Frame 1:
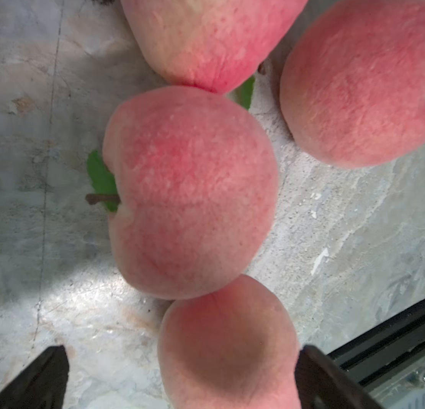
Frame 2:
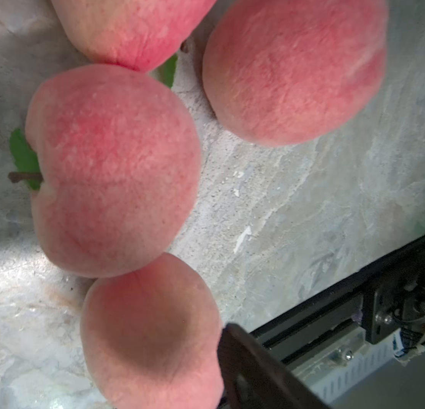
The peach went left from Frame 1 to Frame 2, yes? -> Yes.
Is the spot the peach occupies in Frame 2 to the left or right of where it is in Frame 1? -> Left.
